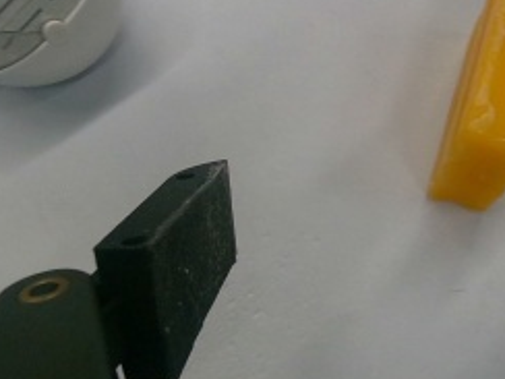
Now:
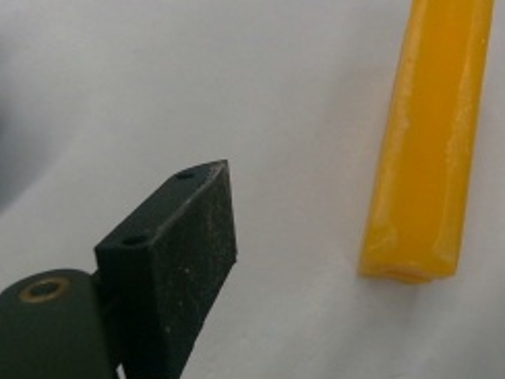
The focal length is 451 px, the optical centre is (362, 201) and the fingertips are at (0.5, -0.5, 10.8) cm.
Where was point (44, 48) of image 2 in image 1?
out of view
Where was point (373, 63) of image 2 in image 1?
[450, 27]
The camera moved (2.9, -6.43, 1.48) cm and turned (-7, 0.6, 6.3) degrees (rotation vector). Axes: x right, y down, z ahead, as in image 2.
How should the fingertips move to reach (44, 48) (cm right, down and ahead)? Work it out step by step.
In image 1: out of view, so can't triangulate
Depth ≈ 22.4 cm
Right of the camera ≈ -16.0 cm
Down from the camera ≈ -7.7 cm
Offset = (right, down, depth) - fingertips = (-16.0, -7.7, 22.4) - (0.5, -0.5, 10.8) = (-16.5, -7.2, 11.6) cm
Would the fingertips close on that exact spot? no
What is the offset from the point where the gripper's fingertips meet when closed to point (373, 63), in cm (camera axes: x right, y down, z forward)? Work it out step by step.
In image 1: (450, 27)
Lens distortion: small
With the camera's turn undone = (450, 27) rotated by (7, -0.6, -6.3) degrees = (426, -48)
Parallax in y = -48 - 63 = -111 px
Pixels from centre = -48 - 201 = -249 px
Depth = (focal length × move down - pixels from centre × move ahead) / parallax = (451 × (-6.43) - (-249) × 1.48) / (-111) = (-2899.93 - (-368.52)) / (-111) = -2531.41 / (-111) = 22.8 cm
Right of the camera = (x - centre x) × depth / focal length = (373 - 362) × 22.8 / 451 = 0.6 cm
Down from the camera = (y - centre y) × depth / focal length = (63 - 201) × 22.8 / 451 = -7.0 cm
Offset = (right, down, depth) - fingertips = (0.6, -7.0, 22.8) - (0.5, -0.5, 10.8) = (0.1, -6.5, 12.0) cm
Would the fingertips close on that exact spot? no
